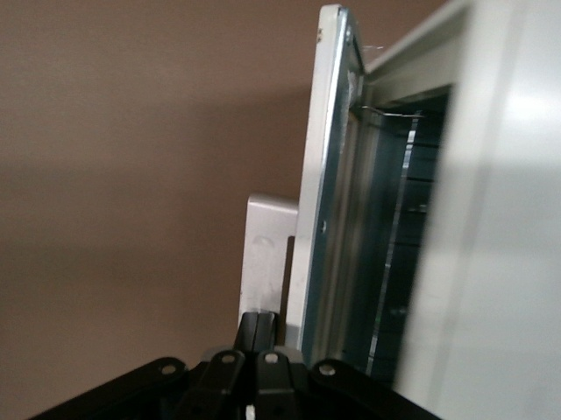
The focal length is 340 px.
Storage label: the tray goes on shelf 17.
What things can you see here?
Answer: A black gripper, a white appliance, its open door, a handle, and a brown background.
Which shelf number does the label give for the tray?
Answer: Shelf 17
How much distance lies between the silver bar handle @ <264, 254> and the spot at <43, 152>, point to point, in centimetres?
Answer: About 25.7 cm, straight-line.
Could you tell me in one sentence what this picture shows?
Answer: A black gripper reaches toward the handle of a partly open white door on a cabinet-like appliance with a dark interior, against a brown background.
